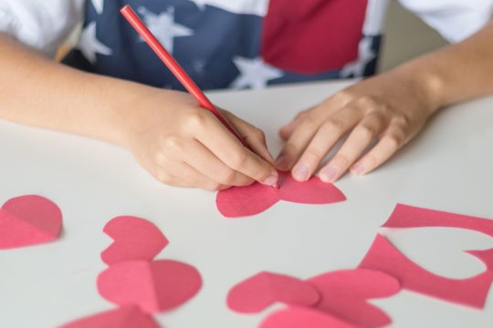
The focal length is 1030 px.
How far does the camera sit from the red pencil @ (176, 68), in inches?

27.3 inches

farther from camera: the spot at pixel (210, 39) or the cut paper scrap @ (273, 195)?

the spot at pixel (210, 39)

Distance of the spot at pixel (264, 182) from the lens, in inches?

27.7 inches

